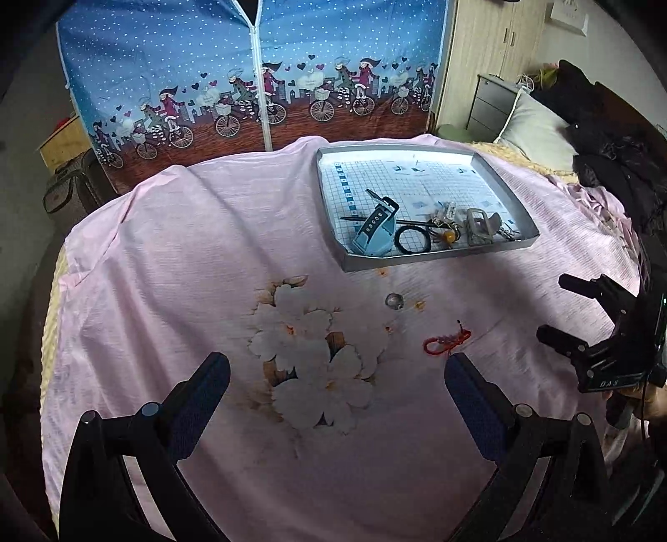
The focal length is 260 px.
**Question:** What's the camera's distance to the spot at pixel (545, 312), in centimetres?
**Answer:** Approximately 28.2 cm.

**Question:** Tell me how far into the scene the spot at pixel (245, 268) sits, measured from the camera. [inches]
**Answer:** Its depth is about 11.8 in.

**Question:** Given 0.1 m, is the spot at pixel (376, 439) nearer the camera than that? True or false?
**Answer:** False

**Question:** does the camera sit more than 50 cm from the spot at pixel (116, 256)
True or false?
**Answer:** False

